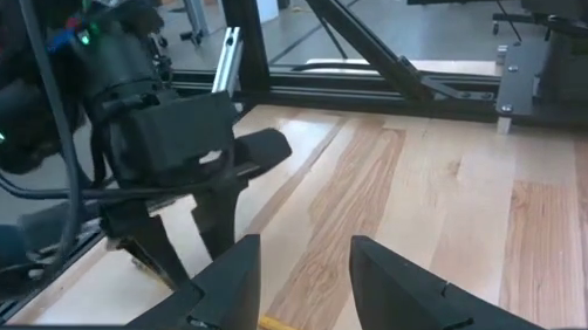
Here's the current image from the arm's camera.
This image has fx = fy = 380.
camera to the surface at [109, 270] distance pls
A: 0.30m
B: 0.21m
A

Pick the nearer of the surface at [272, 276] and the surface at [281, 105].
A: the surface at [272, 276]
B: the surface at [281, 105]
A

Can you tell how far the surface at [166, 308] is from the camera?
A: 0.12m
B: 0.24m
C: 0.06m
C

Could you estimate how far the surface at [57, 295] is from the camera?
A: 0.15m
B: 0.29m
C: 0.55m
B

